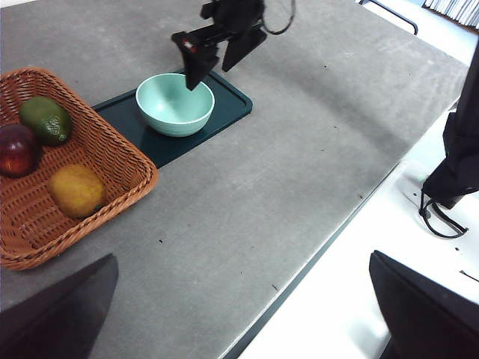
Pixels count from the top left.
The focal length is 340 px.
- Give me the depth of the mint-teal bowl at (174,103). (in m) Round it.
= 0.58
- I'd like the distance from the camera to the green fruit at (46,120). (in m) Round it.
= 0.46
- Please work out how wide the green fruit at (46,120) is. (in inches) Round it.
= 2
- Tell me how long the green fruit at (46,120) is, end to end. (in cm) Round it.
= 7
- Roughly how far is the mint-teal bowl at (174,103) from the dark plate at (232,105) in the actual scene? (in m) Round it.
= 0.11
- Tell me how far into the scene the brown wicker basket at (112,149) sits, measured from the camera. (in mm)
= 460
